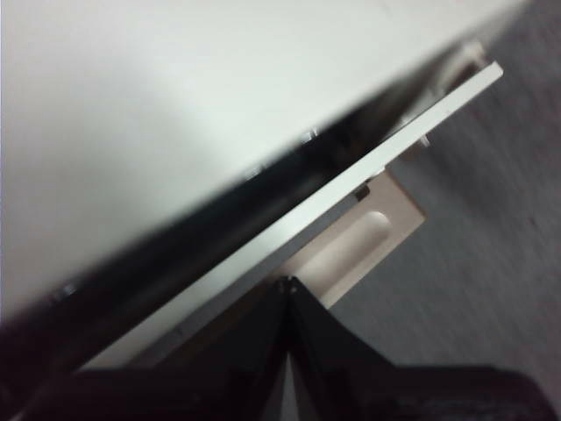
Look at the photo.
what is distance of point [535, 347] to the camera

Somewhere near 34.4 cm.

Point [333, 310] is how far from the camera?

Close to 32.4 cm.

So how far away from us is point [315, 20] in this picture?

Approximately 16.4 cm.

